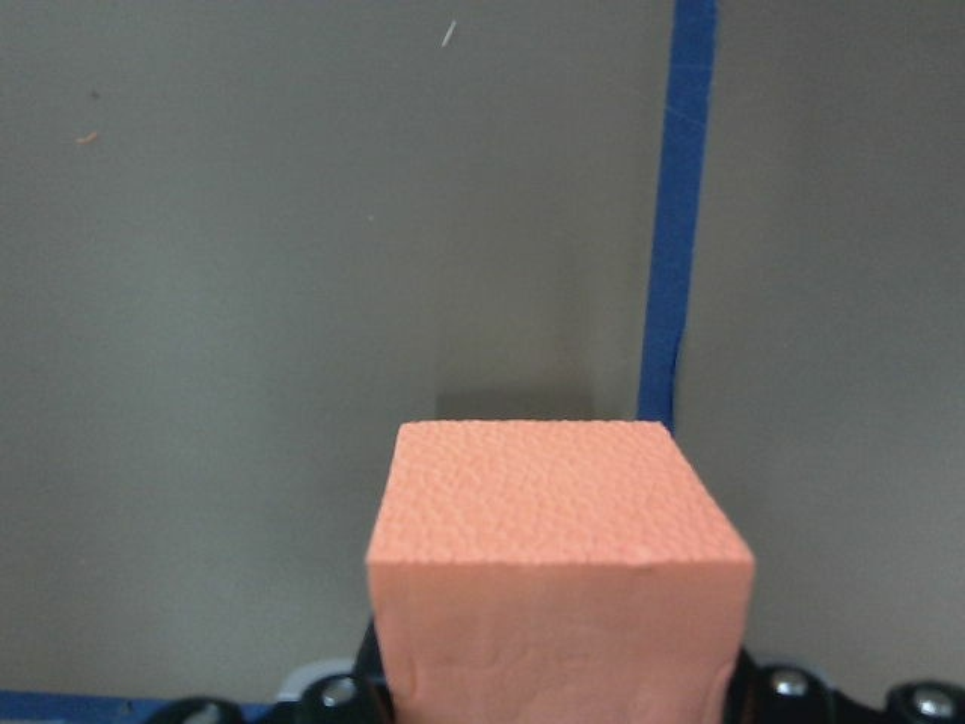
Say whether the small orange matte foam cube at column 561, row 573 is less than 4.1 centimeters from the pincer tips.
No.

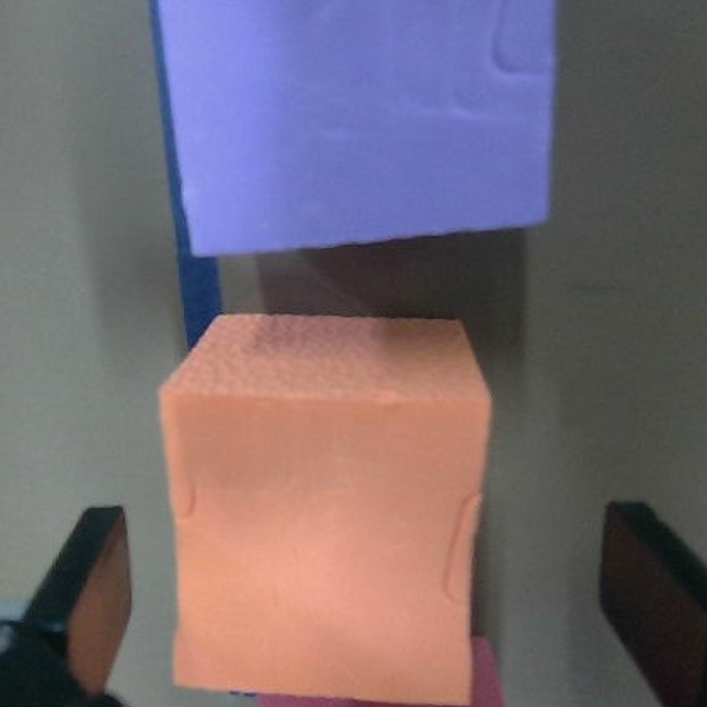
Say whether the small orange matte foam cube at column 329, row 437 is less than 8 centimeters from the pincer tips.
Yes.

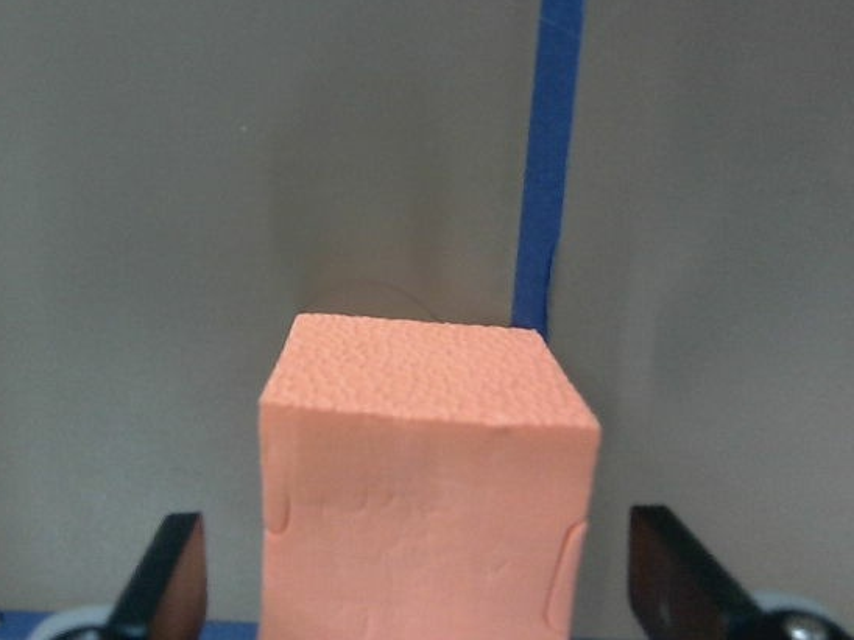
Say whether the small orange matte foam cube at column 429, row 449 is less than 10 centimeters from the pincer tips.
Yes.

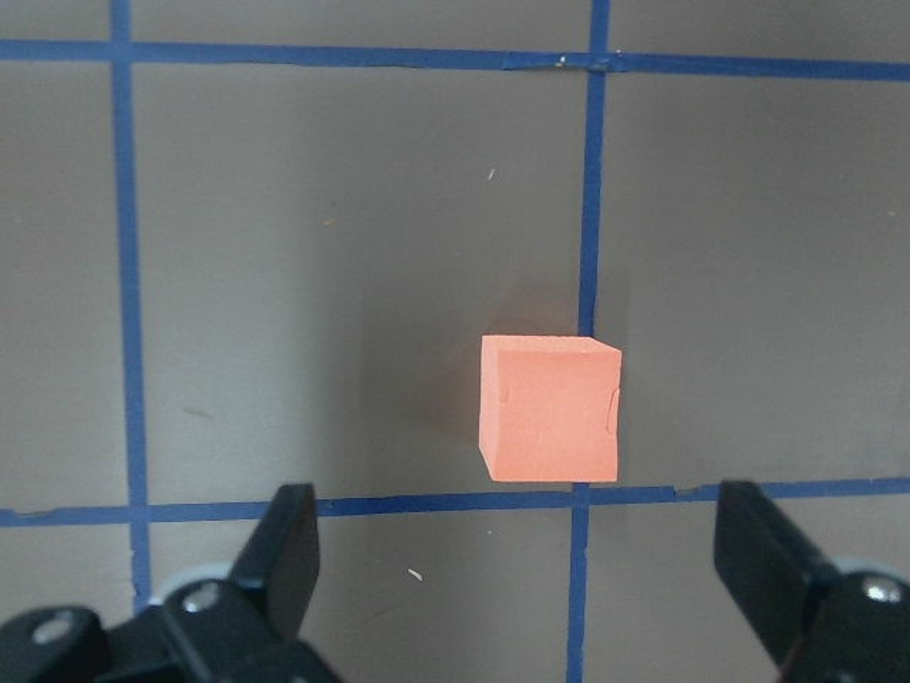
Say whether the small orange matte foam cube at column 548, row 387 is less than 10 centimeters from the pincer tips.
No.

